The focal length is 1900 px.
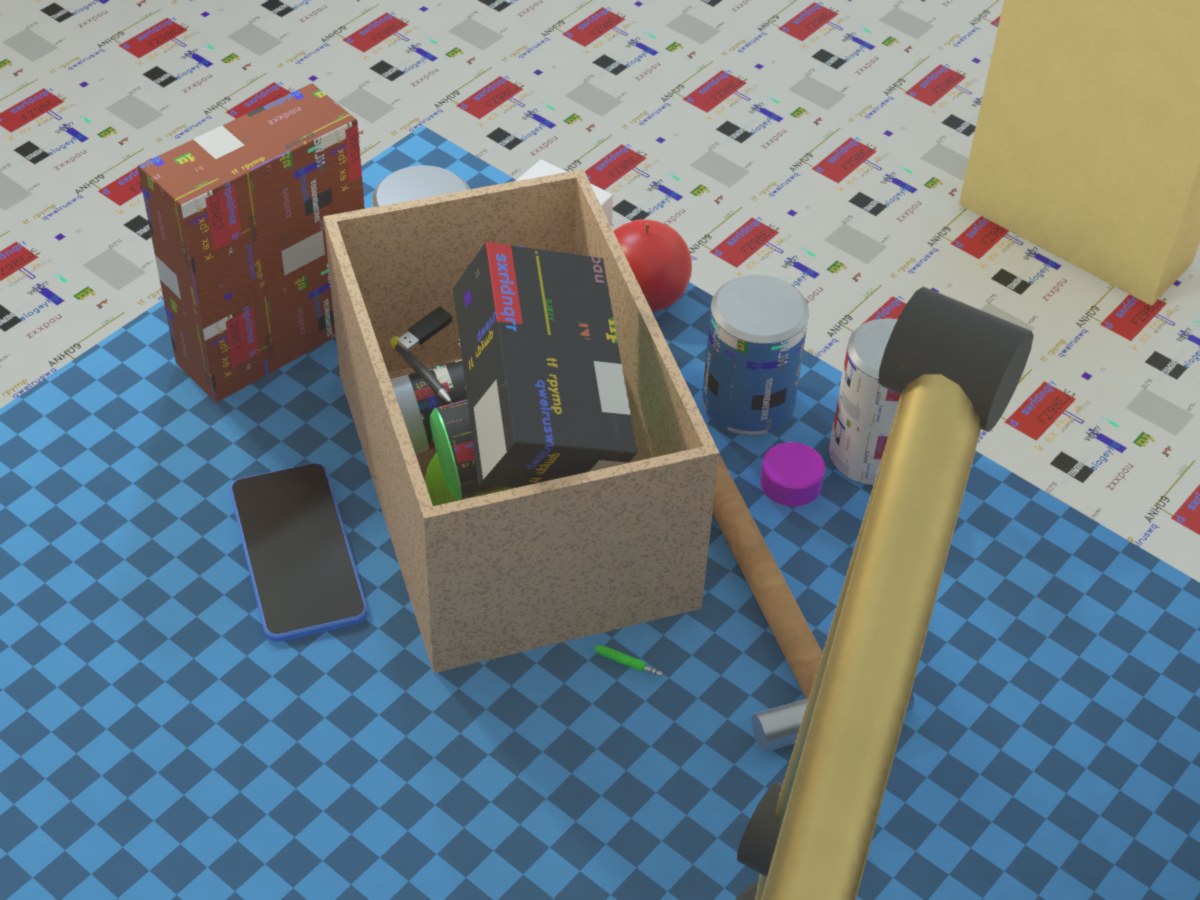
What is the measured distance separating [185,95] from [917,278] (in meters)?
1.23

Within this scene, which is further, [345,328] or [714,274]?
[714,274]

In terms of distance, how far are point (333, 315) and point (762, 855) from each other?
640mm

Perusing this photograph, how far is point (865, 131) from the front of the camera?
312.0 centimetres

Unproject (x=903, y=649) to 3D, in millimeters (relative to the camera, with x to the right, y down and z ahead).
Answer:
(136, 90, 856)

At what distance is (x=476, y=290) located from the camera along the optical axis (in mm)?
1297

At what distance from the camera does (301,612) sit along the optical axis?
135.8cm

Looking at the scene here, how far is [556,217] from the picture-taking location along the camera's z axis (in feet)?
4.79

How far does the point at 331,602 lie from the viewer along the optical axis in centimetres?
136.4

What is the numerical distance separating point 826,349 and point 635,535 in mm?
1534

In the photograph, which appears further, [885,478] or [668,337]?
[668,337]

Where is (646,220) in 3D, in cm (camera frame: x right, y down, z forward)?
(3.8, -18.8, 156.1)

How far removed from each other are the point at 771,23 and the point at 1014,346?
2530 millimetres

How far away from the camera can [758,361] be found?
4.687 feet

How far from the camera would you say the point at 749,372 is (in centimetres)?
143.8

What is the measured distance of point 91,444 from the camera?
146.9 centimetres

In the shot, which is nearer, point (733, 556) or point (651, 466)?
point (651, 466)
